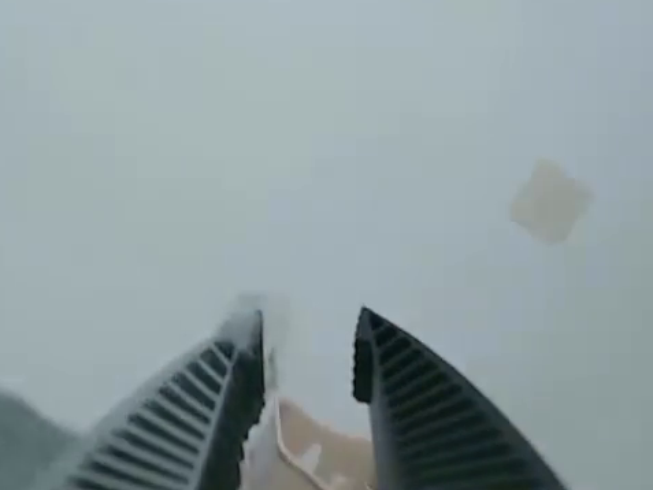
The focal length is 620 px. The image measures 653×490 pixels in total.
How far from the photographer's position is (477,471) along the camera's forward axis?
0.283ft

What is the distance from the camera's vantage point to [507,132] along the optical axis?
1.689 ft

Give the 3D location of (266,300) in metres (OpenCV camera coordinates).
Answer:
(-0.049, 0.045, 0.501)

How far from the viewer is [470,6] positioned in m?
0.498

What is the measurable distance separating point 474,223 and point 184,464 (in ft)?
1.515

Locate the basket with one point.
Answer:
[312, 470]

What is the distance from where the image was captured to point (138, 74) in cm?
45.9

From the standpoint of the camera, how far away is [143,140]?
467mm

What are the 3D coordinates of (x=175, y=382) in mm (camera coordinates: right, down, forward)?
(-25, 23, 103)

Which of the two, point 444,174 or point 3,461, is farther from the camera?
point 444,174

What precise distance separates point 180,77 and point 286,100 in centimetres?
8.3

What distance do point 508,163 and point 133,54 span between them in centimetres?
31.2

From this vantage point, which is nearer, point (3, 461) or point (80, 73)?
point (3, 461)

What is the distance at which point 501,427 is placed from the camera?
0.094 m

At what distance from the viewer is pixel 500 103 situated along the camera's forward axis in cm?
51.1

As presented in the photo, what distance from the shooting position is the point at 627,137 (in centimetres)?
52.8

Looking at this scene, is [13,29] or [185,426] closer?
[185,426]

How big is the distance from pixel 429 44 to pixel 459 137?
79mm
